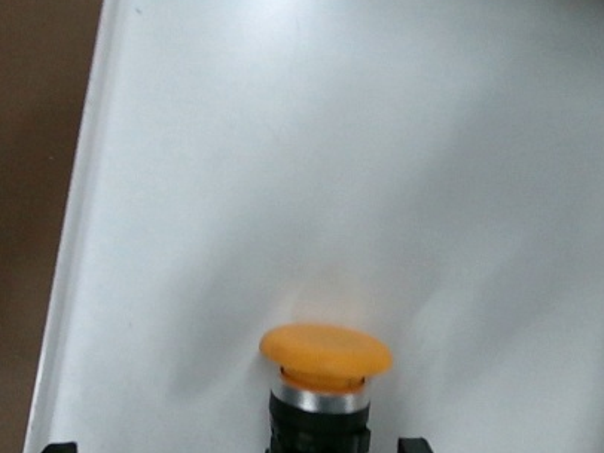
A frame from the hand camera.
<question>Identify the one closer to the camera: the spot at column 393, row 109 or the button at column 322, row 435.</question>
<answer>the button</answer>
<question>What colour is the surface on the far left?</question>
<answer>The surface on the far left is brown.</answer>
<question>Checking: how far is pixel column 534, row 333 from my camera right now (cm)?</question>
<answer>23 cm</answer>
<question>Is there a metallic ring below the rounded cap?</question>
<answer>Yes, there is.</answer>
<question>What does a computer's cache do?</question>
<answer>A cache keeps frequently used data close at hand so it can be accessed faster.</answer>
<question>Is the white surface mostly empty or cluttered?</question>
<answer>Mostly empty.</answer>
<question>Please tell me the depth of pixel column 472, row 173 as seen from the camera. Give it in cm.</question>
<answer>23 cm</answer>
